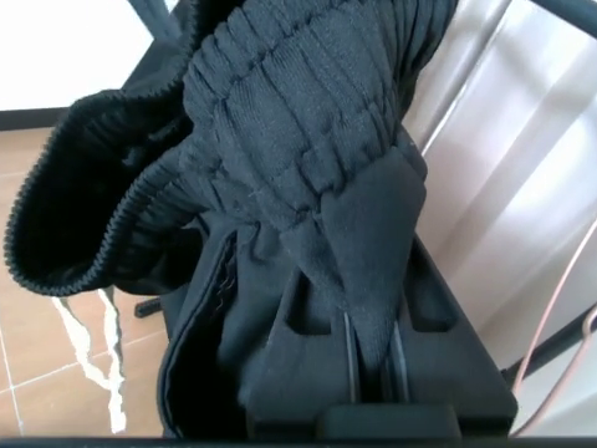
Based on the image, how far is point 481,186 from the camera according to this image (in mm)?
748

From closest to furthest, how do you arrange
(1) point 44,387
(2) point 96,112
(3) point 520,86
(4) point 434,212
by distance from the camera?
(2) point 96,112
(3) point 520,86
(4) point 434,212
(1) point 44,387

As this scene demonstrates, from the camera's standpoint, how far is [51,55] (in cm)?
156.5

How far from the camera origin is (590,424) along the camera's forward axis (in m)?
0.649

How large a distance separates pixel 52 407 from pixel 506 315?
1138 mm

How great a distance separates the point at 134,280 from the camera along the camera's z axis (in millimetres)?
216

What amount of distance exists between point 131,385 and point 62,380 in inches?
6.91

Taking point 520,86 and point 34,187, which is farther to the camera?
point 520,86

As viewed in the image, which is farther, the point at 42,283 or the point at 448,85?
the point at 448,85

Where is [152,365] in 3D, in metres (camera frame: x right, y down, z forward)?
(-0.437, 0.423, 1.223)

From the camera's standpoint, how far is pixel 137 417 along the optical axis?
1124mm

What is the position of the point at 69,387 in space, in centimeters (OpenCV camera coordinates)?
(-62.6, 44.7, 112.3)

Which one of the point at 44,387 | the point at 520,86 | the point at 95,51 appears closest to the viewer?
the point at 520,86

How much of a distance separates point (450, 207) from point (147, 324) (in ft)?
3.306

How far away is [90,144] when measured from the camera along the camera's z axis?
20.0 centimetres

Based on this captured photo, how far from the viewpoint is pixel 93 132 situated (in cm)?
19.5

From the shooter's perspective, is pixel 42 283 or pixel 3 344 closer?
pixel 42 283

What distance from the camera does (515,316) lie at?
0.729 meters

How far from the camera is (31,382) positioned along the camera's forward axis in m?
1.103

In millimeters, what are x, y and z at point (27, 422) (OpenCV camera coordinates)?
(-682, 501, 1042)

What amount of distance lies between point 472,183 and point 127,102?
71.0cm

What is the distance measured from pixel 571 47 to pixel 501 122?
0.496ft

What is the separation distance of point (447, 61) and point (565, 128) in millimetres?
247
